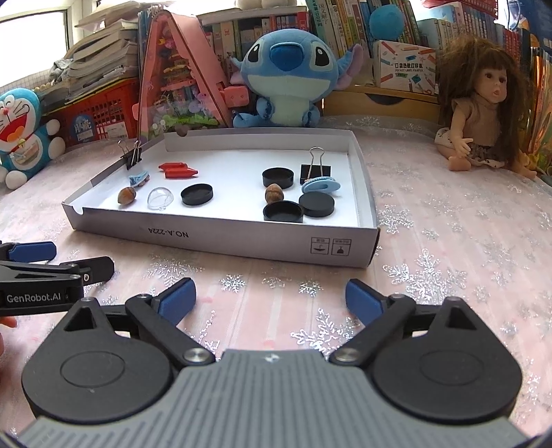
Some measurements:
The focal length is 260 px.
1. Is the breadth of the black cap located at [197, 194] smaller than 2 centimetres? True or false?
False
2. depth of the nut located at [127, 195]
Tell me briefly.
It's 25.4 centimetres away.
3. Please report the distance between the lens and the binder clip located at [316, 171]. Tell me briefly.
Its depth is about 27.7 centimetres.
